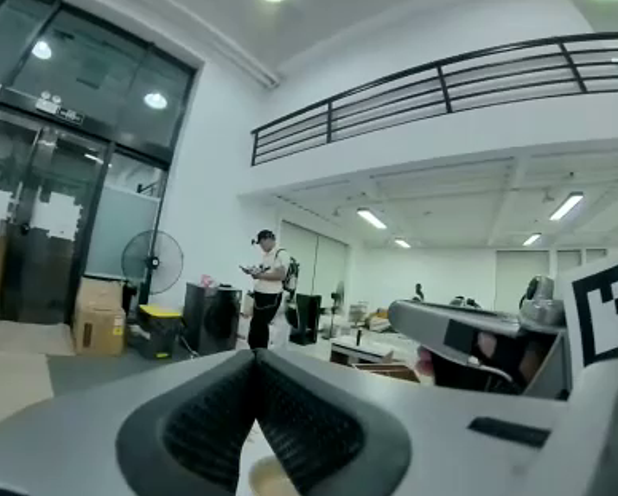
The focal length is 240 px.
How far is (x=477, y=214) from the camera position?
4934 millimetres

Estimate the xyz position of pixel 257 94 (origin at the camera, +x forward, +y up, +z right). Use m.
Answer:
(4.965, 3.599, -1.085)

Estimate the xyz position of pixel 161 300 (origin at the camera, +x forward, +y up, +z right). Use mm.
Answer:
(3377, -889, -2322)

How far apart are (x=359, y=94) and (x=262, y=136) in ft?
7.191

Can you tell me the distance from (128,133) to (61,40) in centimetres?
211.8

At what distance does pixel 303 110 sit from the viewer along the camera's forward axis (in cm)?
413.7

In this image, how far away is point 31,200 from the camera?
189.9cm

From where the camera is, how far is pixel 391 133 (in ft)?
10.055

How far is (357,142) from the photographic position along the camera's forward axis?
3.324 metres

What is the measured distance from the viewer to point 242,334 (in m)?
3.770

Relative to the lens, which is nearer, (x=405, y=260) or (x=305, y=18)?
(x=305, y=18)

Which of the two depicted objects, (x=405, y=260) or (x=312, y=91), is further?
(x=405, y=260)

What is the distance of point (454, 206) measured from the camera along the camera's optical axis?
469.0 cm

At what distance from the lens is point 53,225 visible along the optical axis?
2197mm

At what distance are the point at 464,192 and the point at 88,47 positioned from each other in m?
6.932

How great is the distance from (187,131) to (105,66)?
1.923 meters

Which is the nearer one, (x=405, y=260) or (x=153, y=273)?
(x=153, y=273)
